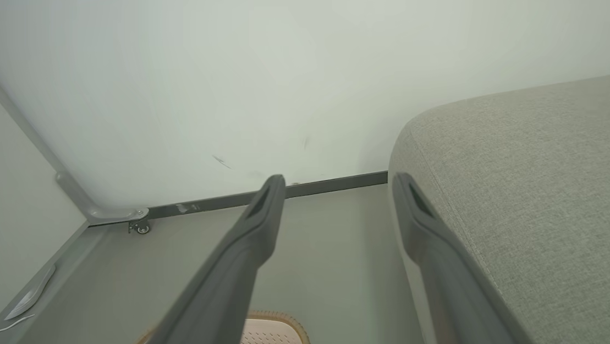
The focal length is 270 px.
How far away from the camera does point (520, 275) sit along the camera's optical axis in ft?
0.621

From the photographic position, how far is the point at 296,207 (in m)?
0.825

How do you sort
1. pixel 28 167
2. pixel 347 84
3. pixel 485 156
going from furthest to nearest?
pixel 28 167, pixel 347 84, pixel 485 156

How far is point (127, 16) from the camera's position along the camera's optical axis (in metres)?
0.599

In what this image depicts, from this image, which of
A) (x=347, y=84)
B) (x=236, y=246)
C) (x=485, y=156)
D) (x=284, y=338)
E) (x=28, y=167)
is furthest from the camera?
(x=28, y=167)

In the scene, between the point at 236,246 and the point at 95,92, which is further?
the point at 95,92

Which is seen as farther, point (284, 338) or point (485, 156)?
point (284, 338)

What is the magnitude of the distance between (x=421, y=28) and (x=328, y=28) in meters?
0.195

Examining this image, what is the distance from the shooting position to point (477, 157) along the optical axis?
287mm

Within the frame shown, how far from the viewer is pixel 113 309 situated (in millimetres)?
691

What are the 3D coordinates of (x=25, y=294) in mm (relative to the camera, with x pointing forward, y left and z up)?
(702, 706, -308)

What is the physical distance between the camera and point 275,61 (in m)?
0.630

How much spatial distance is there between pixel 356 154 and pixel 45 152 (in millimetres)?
883

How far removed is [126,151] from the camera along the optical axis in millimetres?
807

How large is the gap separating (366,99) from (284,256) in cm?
43.9

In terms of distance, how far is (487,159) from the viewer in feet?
0.912

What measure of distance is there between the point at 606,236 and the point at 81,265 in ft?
3.729

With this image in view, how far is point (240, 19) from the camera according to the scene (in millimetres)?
583

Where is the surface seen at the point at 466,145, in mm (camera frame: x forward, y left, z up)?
(311, -192, 31)

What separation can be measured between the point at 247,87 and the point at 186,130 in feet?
0.715

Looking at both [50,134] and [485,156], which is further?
[50,134]

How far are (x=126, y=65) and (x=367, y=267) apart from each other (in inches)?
28.78

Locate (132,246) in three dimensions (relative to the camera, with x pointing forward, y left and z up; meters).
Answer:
(0.869, 0.527, -0.227)
